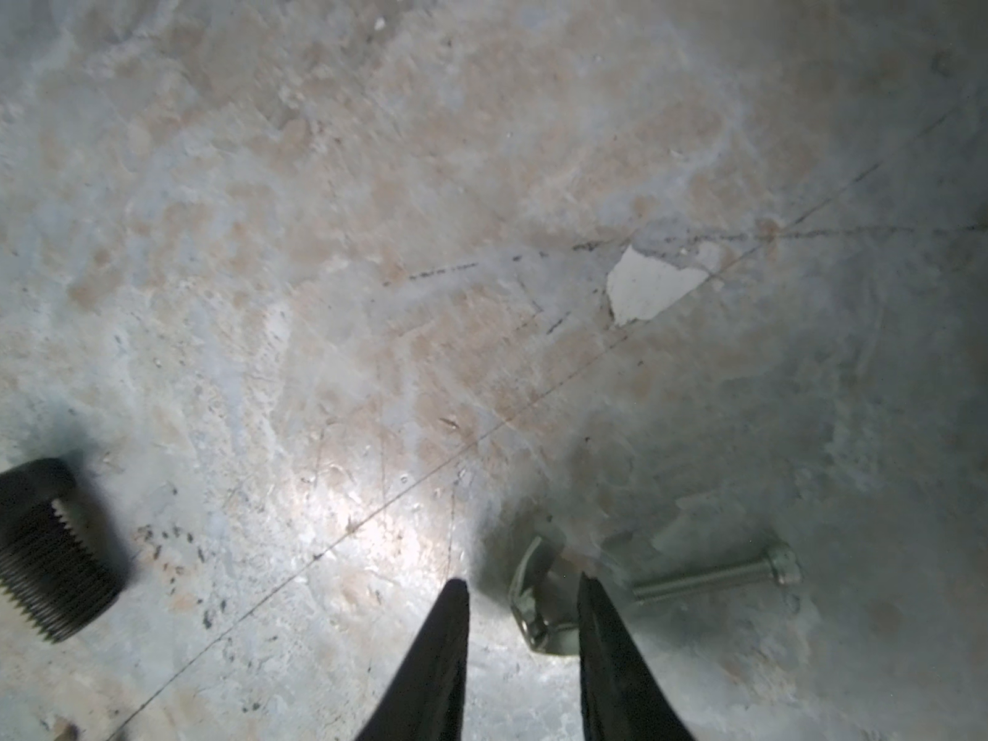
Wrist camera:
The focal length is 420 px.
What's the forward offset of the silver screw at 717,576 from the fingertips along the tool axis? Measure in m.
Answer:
Approx. 0.006 metres.
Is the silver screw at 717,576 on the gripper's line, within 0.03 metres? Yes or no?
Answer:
no
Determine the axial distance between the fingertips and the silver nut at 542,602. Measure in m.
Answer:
About 0.006 metres along the axis.
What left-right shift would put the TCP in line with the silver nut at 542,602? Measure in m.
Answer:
About 0.008 metres right, I think.
